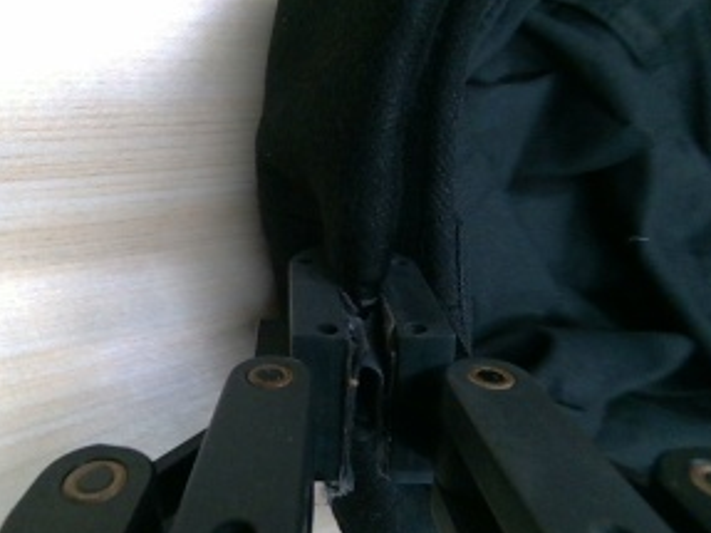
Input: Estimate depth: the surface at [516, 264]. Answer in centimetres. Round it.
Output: About 21 cm
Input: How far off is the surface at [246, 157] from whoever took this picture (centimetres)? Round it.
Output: About 15 cm
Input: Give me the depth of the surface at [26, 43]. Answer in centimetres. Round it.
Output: About 11 cm
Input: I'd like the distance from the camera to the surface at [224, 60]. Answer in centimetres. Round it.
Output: About 14 cm
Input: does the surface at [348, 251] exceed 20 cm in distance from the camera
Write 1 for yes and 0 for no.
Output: 0
